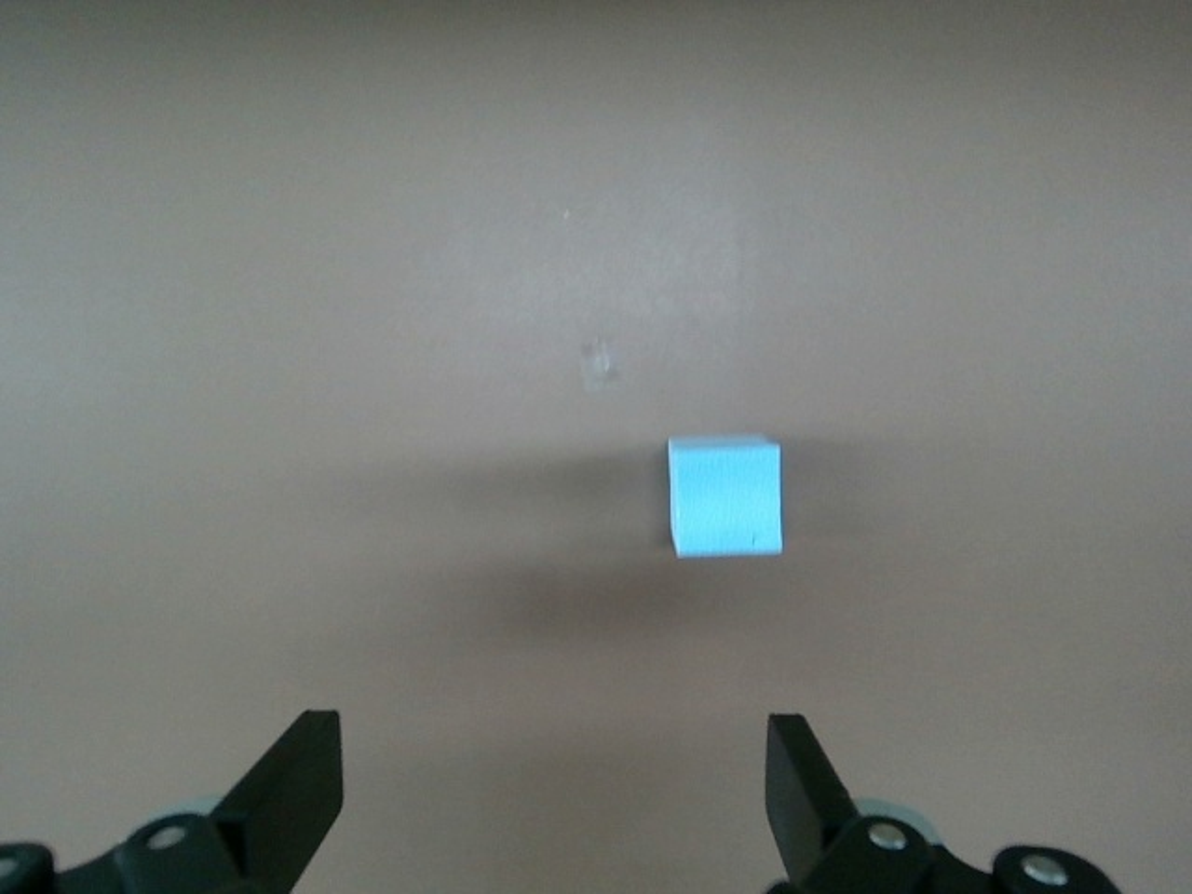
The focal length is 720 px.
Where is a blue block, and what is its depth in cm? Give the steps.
Location: (727, 479)
Edges: (671, 497), (779, 495)
Size in the image = sqrt((779 - 671)^2 + (497 - 495)^2) = 108 px
True size: about 6.2 cm
Distance = focal length * true size / size in the image = 720 * 6.2 / 108 = 41.3 cm
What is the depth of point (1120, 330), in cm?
44.9
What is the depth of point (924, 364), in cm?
45.5
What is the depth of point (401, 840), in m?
0.510
